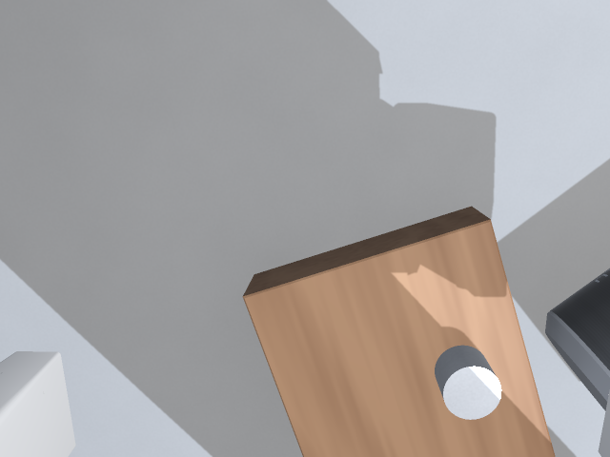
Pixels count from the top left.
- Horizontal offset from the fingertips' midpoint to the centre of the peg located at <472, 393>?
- 0.039 m
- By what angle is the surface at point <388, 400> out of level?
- 0°
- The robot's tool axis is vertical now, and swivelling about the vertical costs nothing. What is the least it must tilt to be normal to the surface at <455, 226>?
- 89°
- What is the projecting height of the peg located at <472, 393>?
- 0.013 m
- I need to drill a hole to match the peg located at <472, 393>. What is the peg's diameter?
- 0.016 m
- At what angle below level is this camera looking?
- 78°
